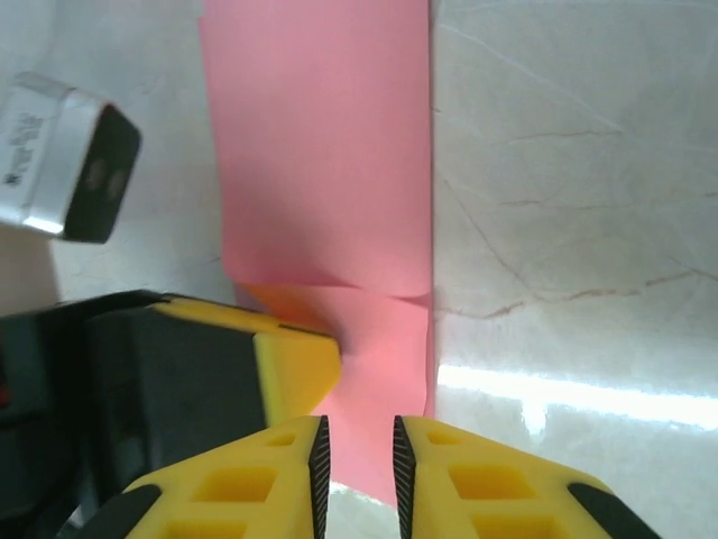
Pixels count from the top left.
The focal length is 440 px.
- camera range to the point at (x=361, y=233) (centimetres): 15
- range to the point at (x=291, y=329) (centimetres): 16
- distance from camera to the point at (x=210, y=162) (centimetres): 18
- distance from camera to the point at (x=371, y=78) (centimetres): 13
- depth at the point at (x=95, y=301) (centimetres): 14
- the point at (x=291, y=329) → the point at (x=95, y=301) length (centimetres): 6
